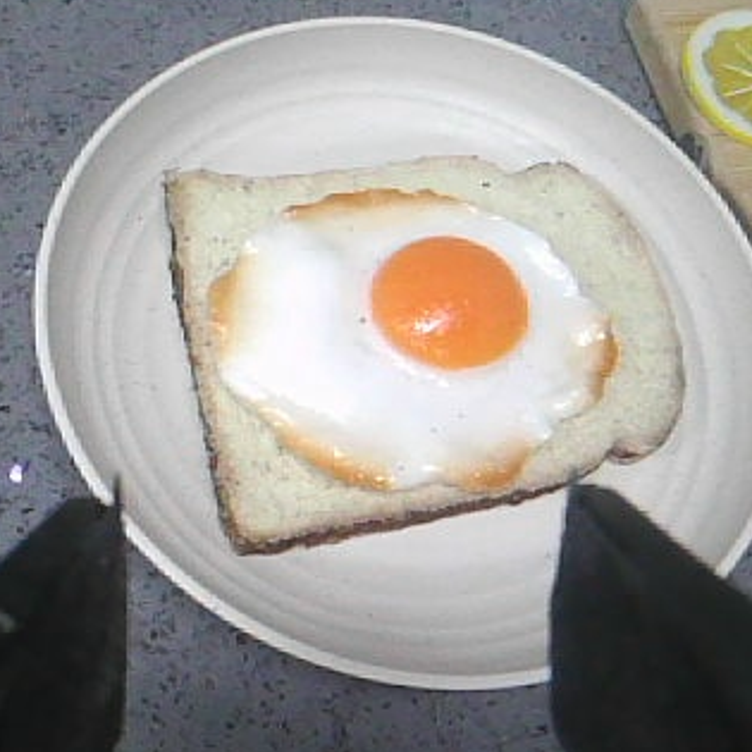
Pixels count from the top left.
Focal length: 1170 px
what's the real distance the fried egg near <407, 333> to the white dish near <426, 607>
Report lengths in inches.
Roughly 2.7in
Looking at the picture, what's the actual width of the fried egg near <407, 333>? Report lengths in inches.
Roughly 3.5in
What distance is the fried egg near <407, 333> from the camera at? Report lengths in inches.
Roughly 11.7in
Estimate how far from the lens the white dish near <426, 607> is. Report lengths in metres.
Roughly 0.285m
